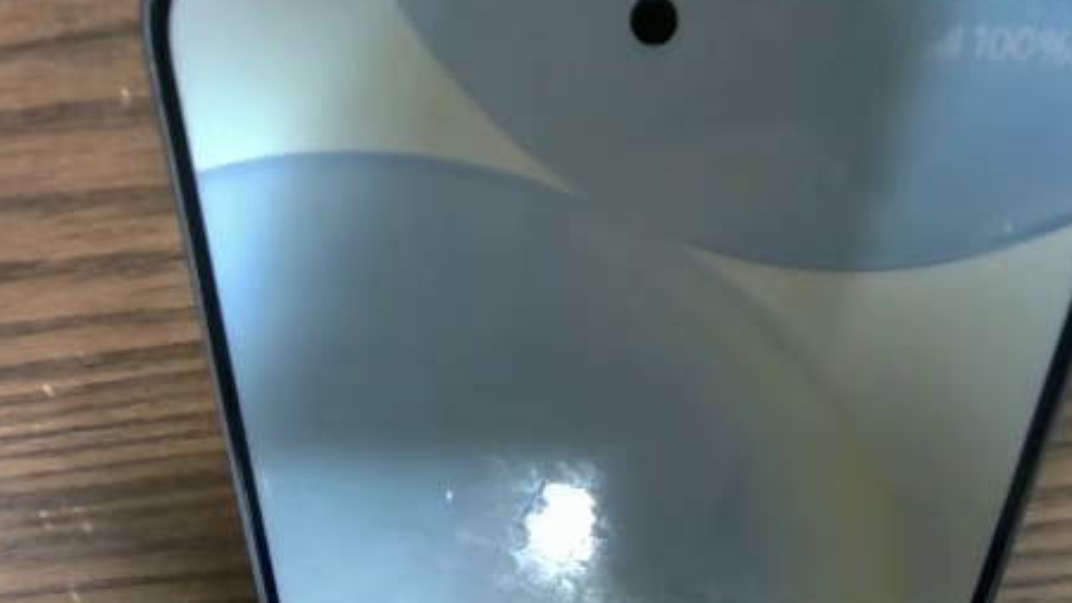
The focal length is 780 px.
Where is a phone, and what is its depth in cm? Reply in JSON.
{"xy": [651, 246], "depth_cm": 6.1}
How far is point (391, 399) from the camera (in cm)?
6.8
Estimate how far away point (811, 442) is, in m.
0.07
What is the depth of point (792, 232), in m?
0.06
